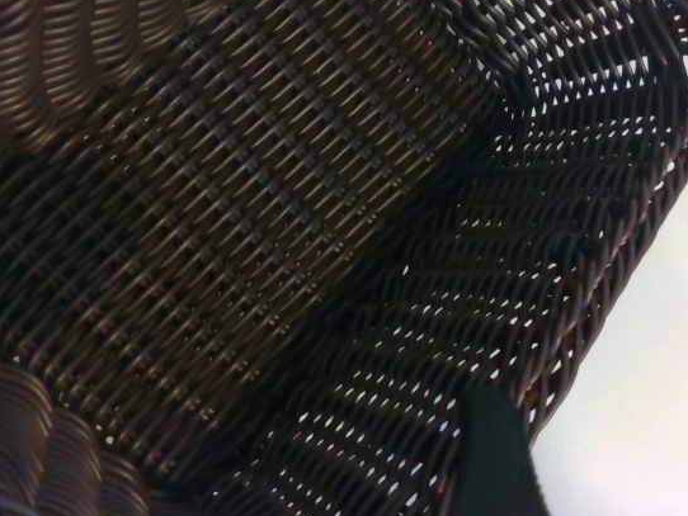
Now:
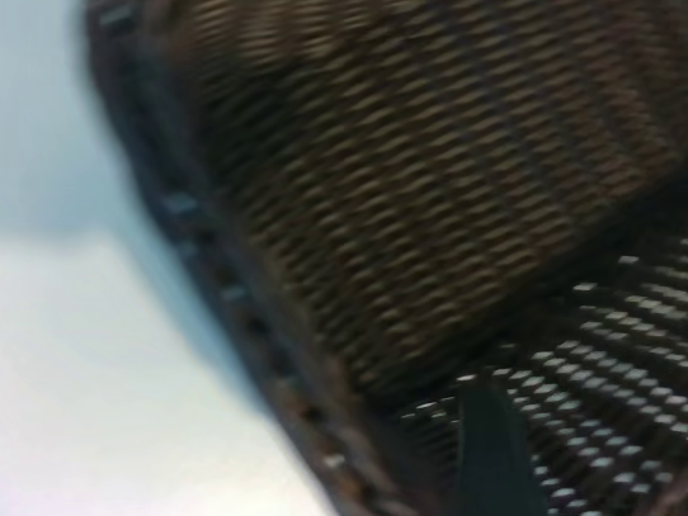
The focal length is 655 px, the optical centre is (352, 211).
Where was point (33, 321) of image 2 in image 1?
out of view
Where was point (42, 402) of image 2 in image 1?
out of view
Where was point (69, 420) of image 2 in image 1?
out of view
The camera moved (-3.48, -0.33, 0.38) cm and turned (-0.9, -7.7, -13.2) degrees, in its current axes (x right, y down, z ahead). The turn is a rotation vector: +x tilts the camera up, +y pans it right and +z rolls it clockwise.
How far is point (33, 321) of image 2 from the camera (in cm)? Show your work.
In image 1: out of view, so can't triangulate
Depth ≈ 24.1 cm
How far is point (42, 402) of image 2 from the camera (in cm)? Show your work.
In image 1: out of view, so can't triangulate
Depth ≈ 24.2 cm
